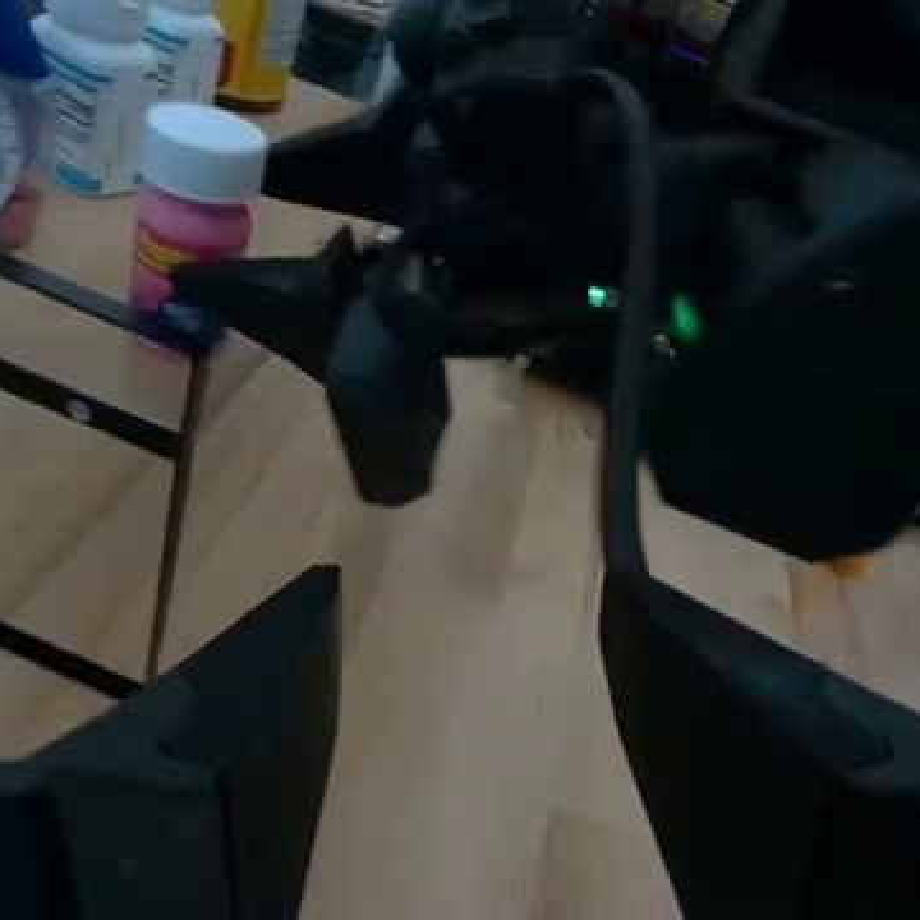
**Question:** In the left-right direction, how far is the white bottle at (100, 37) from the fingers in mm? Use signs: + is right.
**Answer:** -136

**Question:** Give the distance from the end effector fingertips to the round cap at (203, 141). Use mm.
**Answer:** 202

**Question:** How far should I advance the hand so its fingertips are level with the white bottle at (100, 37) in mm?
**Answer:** 274

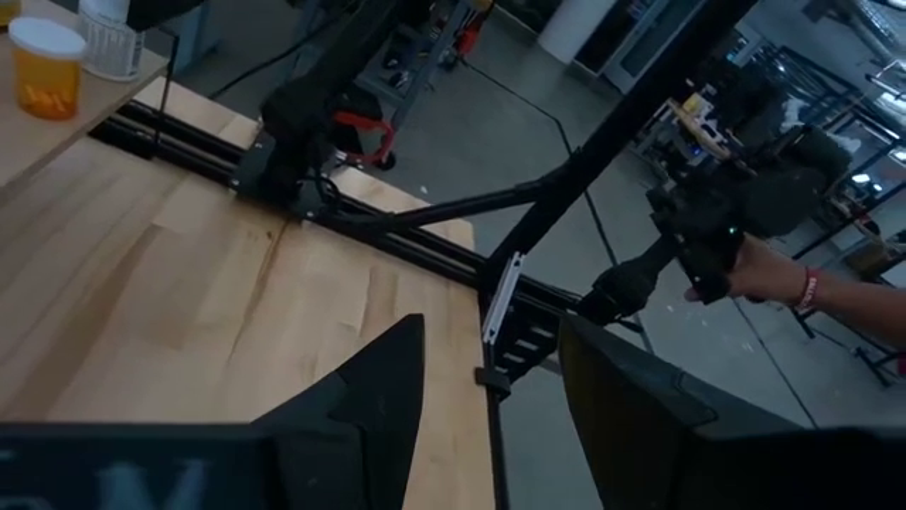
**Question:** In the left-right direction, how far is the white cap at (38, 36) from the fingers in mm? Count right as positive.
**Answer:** -330

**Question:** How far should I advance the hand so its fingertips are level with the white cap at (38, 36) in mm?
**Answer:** 287

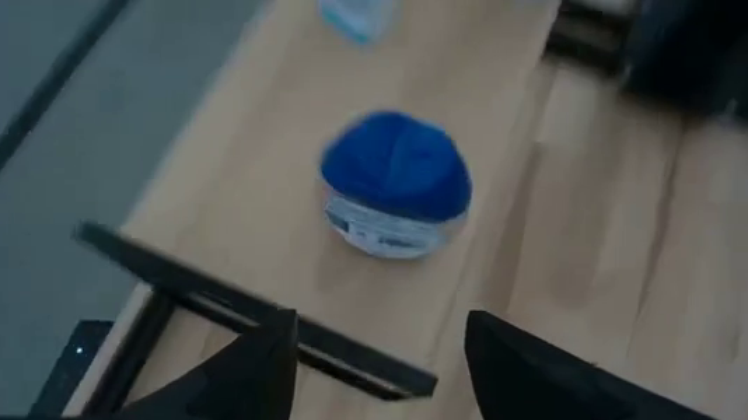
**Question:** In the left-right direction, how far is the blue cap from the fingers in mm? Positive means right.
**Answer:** 9

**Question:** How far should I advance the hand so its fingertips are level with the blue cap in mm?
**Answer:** 98

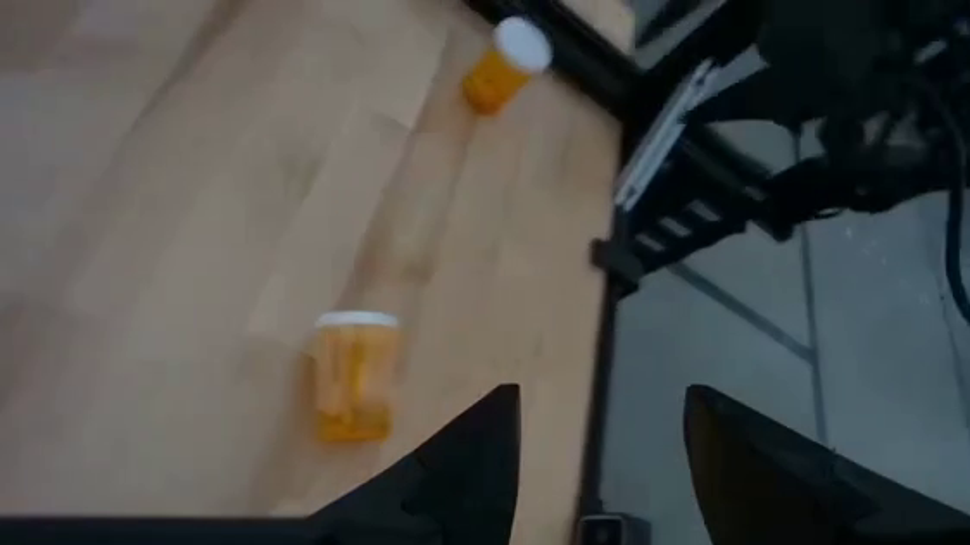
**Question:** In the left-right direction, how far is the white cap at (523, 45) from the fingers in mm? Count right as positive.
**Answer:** -37

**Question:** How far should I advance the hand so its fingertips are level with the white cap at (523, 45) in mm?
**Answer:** 379

